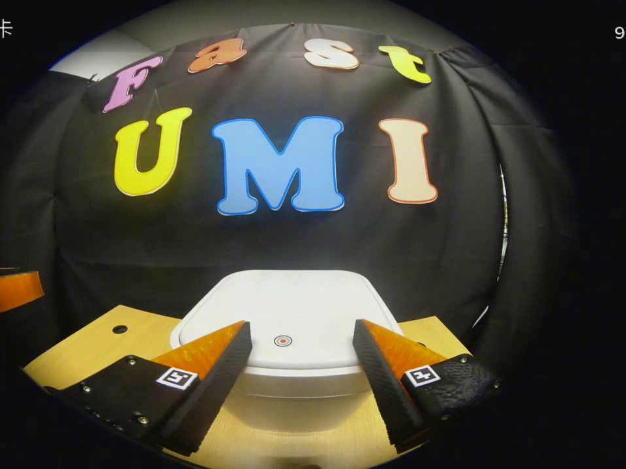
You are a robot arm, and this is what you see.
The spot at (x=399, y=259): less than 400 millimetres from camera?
no

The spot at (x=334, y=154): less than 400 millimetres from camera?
no

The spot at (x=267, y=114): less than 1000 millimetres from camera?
yes

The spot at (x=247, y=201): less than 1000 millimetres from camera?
yes

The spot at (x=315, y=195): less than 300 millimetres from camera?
no

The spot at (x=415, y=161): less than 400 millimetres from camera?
no

